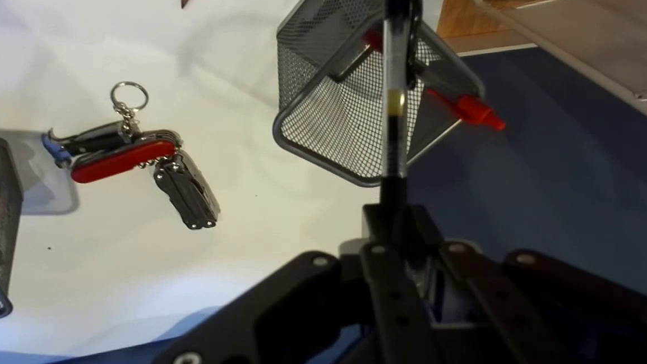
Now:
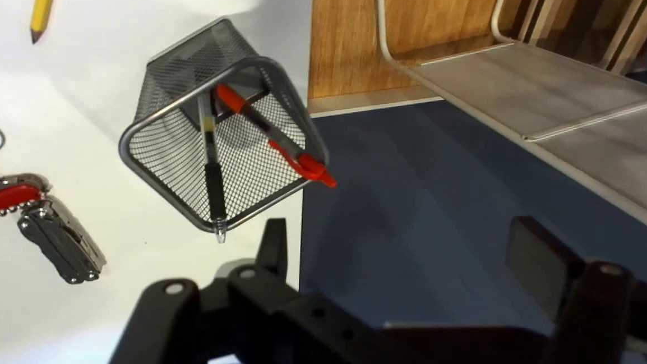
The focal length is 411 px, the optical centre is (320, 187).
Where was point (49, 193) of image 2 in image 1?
[181, 148]
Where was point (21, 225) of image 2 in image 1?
[156, 176]
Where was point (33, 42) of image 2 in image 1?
[182, 6]
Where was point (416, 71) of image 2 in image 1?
[509, 15]
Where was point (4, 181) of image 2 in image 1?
[145, 136]
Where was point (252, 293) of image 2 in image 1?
on the gripper
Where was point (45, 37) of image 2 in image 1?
[191, 2]
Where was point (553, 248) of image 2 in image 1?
on the gripper
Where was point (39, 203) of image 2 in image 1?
[173, 158]
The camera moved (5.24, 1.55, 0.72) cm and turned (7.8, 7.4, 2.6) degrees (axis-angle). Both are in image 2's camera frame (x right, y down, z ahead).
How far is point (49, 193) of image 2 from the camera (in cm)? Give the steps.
Same point in image 1: (181, 148)
Lens distortion: small
Corrected for the turn = (181, 148) rotated by (-7.8, -7.4, -2.6) degrees = (119, 211)
Shift in x = 119 - 49 = 70 px
Pixels from centre = 119 - 320 = -201 px
Depth = (focal length * move right - pixels from centre * move ahead) / shift = (411 * 5.24 - (-201) * 0.72) / 70 = (2153.64 - (-144.72)) / 70 = 2298.36 / 70 = 32.8 cm
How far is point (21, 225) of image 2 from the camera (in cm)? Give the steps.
Same point in image 1: (156, 176)
Lens distortion: small
Corrected for the turn = (156, 176) rotated by (-7.8, -7.4, -2.6) degrees = (90, 243)
Shift in x = 90 - 21 = 69 px
Pixels from centre = 90 - 320 = -230 px
Depth = (focal length * move right - pixels from centre * move ahead) / shift = (411 * 5.24 - (-230) * 0.72) / 69 = (2153.64 - (-165.6)) / 69 = 2319.24 / 69 = 33.6 cm
